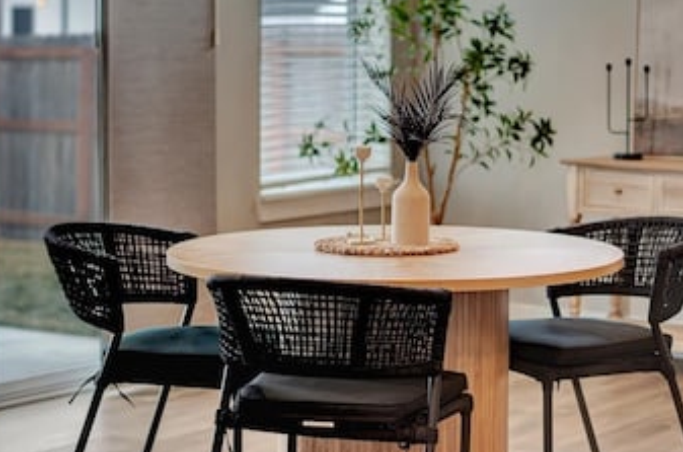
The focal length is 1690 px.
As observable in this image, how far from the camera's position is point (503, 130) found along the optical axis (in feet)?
23.3

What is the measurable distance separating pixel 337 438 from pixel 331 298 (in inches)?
13.2

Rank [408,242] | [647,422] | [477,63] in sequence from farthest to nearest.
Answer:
[477,63], [647,422], [408,242]

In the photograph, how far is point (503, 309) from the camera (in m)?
4.21

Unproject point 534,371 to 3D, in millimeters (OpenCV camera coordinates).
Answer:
(485, 367, 4272)

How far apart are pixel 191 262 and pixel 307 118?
2900mm

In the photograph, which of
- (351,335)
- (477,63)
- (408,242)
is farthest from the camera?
(477,63)

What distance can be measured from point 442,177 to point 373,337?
378 cm

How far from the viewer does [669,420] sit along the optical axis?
5591mm

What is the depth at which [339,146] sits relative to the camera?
7087mm

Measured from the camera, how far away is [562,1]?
22.9 feet

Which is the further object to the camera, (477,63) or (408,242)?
(477,63)

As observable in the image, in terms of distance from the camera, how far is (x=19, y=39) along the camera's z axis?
18.8 feet

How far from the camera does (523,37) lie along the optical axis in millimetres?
7088

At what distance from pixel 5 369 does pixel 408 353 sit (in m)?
2.56

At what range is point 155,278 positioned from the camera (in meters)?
4.69

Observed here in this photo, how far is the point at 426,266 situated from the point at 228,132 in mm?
2537

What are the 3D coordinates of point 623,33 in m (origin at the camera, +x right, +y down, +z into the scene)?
(1.14, -0.78, 6.82)

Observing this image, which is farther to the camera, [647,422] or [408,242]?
[647,422]

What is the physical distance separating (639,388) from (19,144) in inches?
93.3

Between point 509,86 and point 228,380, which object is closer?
point 228,380

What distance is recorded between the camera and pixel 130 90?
19.3ft

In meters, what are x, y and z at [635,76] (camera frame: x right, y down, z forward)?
(1.18, -0.60, 6.77)
